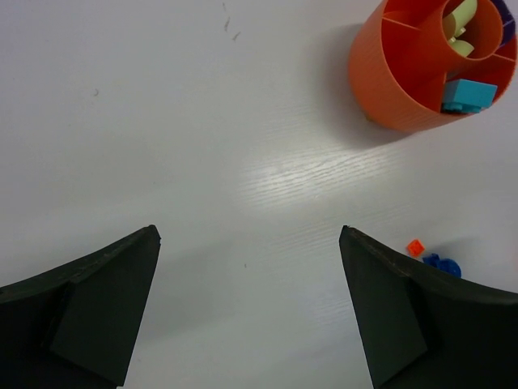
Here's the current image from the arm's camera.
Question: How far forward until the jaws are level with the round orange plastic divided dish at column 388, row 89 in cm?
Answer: 19.1 centimeters.

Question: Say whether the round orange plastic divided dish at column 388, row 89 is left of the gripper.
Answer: No.

